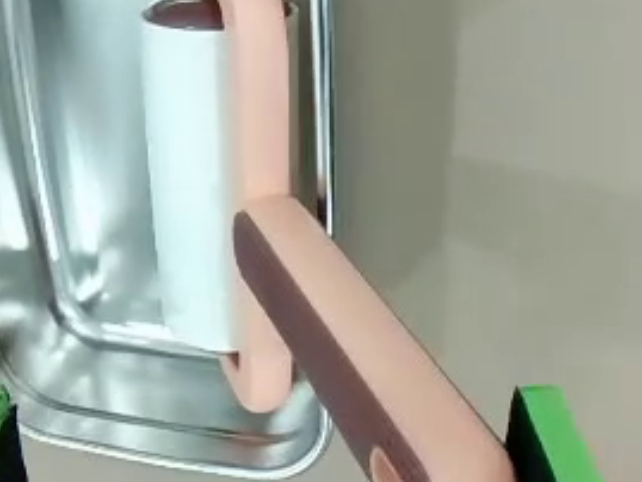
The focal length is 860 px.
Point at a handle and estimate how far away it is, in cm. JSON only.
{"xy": [440, 473], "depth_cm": 12.9}
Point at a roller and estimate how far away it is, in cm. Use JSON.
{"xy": [256, 280], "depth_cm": 20.2}
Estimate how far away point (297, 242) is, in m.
0.195
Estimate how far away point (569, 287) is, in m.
0.269
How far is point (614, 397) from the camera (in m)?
0.282
